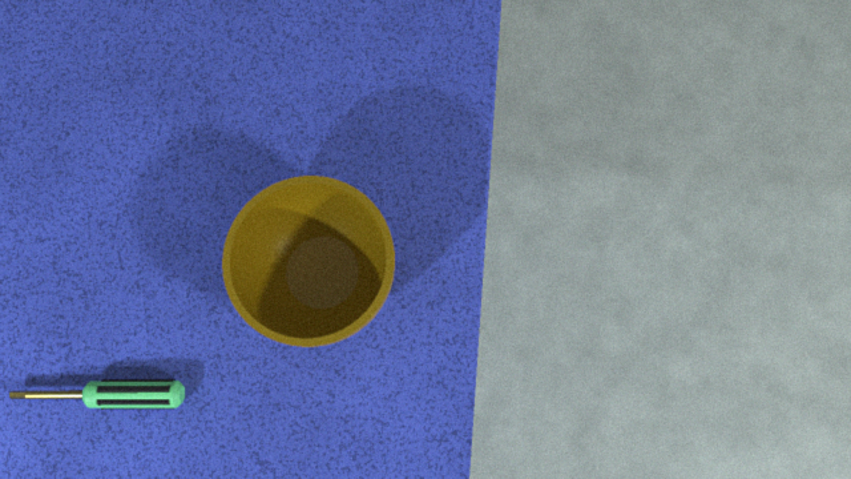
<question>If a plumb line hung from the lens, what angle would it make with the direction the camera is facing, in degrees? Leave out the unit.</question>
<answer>11</answer>
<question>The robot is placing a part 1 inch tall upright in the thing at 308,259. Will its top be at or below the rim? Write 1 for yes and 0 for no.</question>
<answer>1</answer>
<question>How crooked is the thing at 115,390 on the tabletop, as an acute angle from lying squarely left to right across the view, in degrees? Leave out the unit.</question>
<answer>0</answer>
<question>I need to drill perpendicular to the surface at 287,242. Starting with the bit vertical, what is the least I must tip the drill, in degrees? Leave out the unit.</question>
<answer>43</answer>
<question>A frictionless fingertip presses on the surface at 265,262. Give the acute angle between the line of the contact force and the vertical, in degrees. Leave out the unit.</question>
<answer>52</answer>
